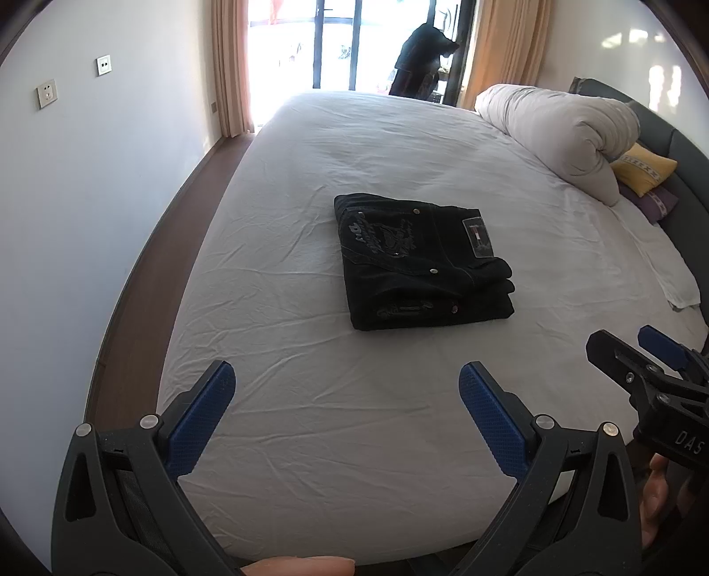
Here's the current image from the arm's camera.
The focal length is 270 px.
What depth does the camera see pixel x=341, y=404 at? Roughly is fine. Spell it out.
Twenty-five centimetres.

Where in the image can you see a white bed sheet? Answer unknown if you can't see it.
x=354, y=420

